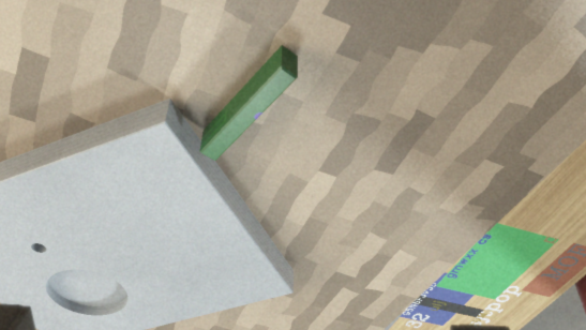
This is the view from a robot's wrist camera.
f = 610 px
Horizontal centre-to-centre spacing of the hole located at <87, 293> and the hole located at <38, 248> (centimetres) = 4.2 cm
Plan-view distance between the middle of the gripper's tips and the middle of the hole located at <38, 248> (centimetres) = 17.8 cm
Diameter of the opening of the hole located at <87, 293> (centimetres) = 4.4 cm
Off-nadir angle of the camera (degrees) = 43°
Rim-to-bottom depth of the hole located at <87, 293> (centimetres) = 0.6 cm
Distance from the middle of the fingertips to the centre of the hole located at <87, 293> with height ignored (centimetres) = 20.1 cm
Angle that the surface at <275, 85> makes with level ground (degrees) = 1°
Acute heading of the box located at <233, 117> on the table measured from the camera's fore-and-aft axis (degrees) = 39°
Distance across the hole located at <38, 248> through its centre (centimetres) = 0.7 cm
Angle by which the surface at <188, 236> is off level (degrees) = 0°
